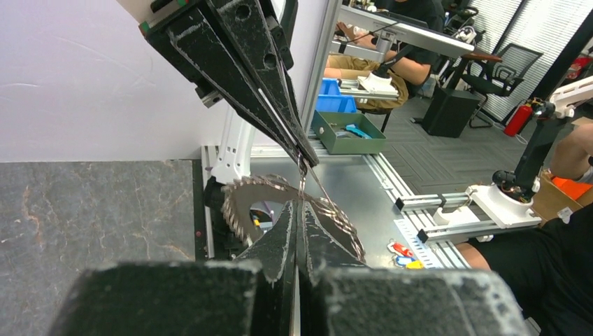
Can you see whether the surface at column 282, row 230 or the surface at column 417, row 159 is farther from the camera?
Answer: the surface at column 417, row 159
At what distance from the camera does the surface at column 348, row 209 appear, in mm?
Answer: 789 mm
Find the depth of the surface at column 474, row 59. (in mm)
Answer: 3283 mm
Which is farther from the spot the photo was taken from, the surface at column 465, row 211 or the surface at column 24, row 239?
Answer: the surface at column 465, row 211
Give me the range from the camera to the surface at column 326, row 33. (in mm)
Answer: 747 mm
